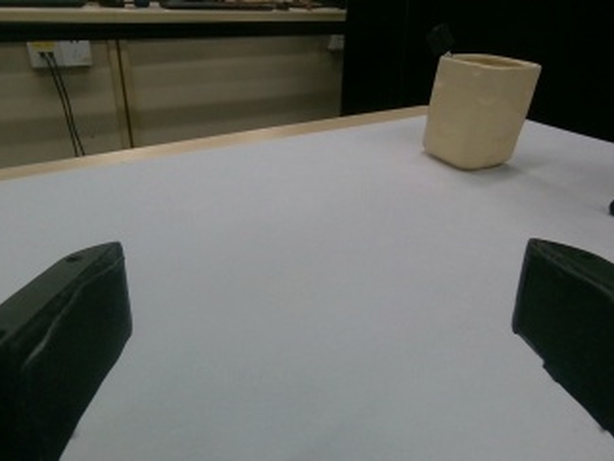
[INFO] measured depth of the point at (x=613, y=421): 74 millimeters
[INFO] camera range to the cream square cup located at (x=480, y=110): 430 millimeters
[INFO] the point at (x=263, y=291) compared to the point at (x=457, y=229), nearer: The point at (x=263, y=291)
